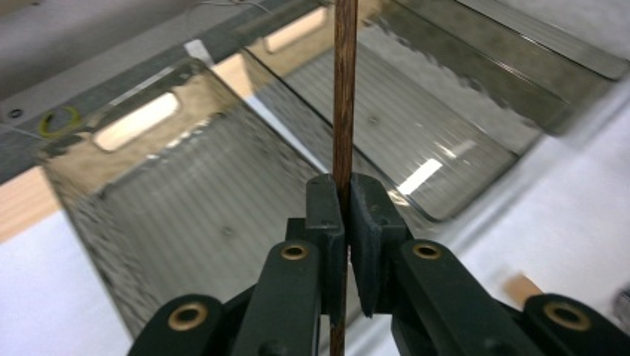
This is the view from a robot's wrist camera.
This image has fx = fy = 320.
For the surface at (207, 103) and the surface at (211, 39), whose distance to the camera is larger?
the surface at (211, 39)
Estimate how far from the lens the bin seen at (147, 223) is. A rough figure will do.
30 centimetres
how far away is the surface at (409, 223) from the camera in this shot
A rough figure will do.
23 centimetres
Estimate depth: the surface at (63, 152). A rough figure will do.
27 centimetres
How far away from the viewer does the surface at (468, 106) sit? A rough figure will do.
32 centimetres
